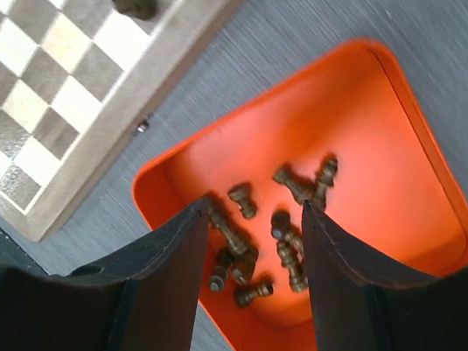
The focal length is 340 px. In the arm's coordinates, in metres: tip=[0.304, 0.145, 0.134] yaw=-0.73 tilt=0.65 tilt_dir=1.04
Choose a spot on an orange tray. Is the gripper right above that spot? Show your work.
Orange tray: at (349, 107)
Spot straight below the gripper: (278, 156)
Gap right in the picture ≈ 0.050 m
Gap up in the picture ≈ 0.038 m
Picture right, in the arm's axes = (cos(yaw), sin(yaw)) = (cos(-0.73), sin(-0.73)) = (0.745, -0.667)
Picture up, in the arm's axes = (-sin(yaw), cos(yaw)) = (0.667, 0.745)
Move = gap right × picture right + gap up × picture up = 0.050 × (0.745, -0.667) + 0.038 × (0.667, 0.745) = (0.063, -0.005) m
Goal = tip + move = (0.304, 0.145) + (0.063, -0.005) = (0.367, 0.140) m
Distance to move = √(0.063² + (-0.005)²) = 0.063 m
Lined up (within 0.02 m)? 0.063 ≥ 0.02, so no
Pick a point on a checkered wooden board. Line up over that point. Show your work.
Checkered wooden board: at (59, 52)
Spot straight below the gripper: (278, 156)
Gap right in the picture ≈ -0.155 m
Gap up in the picture ≈ 0.074 m
Picture right, in the arm's axes = (cos(yaw), sin(yaw)) = (cos(-0.73), sin(-0.73)) = (0.745, -0.667)
Picture up, in the arm's axes = (-sin(yaw), cos(yaw)) = (0.667, 0.745)
Move = gap right × picture right + gap up × picture up = -0.155 × (0.745, -0.667) + 0.074 × (0.667, 0.745) = (-0.066, 0.159) m
Goal = tip + move = (0.304, 0.145) + (-0.066, 0.159) = (0.238, 0.304) m
Distance to move = √((-0.066)² + 0.159²) = 0.172 m
Lined up before moving (within 0.02 m)? 0.172 ≥ 0.02, so no
